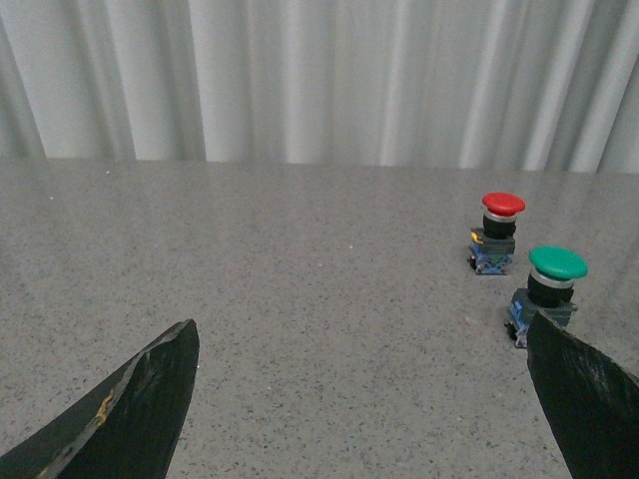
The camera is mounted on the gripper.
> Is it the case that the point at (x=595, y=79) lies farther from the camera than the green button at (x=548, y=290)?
Yes.
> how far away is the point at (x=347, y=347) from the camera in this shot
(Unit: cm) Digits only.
30.9
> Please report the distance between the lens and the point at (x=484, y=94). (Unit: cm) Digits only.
62.9
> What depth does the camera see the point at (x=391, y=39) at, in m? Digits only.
0.600
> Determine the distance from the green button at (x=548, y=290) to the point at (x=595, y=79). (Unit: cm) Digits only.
52.7
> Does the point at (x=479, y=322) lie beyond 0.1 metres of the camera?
Yes.
